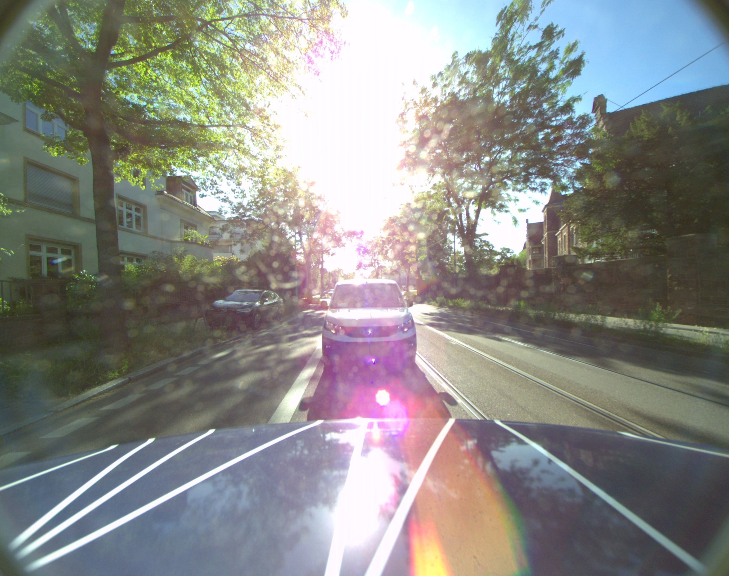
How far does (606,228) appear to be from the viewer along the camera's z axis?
46.5 feet

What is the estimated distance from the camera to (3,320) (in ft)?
19.9

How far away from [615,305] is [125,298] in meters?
21.3

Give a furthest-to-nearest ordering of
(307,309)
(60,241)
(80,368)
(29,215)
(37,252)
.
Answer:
(307,309) → (37,252) → (60,241) → (29,215) → (80,368)

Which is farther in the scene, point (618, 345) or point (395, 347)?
point (618, 345)

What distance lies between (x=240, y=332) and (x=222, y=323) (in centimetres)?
97

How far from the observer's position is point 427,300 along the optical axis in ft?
81.0

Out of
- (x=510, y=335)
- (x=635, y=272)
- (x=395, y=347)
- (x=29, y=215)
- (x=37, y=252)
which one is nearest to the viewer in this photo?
(x=395, y=347)

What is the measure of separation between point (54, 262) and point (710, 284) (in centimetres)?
2654

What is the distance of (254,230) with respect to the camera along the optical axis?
16.3m

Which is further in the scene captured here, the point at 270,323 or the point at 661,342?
the point at 270,323

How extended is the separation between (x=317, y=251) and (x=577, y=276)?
3403 centimetres

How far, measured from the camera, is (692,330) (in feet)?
25.3

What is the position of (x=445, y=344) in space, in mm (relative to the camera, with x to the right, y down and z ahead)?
(2323, 1547, 7428)

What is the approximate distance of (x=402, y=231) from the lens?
29.8 meters

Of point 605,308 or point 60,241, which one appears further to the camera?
point 60,241

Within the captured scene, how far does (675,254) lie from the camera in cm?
814

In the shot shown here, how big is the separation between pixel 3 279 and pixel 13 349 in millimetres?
6570

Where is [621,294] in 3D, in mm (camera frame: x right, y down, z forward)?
(9939, 135, 9952)

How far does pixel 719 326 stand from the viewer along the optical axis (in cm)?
722

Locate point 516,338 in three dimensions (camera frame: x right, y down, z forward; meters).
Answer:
(4.79, 1.52, 8.14)

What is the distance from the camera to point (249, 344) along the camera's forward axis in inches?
325

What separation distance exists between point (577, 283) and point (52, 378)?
1703 cm
